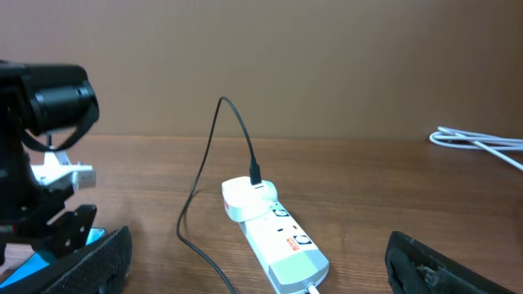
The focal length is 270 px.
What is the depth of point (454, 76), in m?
0.55
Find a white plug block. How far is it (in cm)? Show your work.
Position in the image: (249, 199)
Edge pixels: (224, 204), (275, 189)
Apparent span = √((275 - 224)² + (204 - 189)²) = 53 px
Physical span ≈ 7.1 cm
Depth = focal length · physical span / apparent span = 270 · 7.1 / 53 = 36.2 cm
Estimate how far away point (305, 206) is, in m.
0.41
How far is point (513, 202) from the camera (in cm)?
40.3
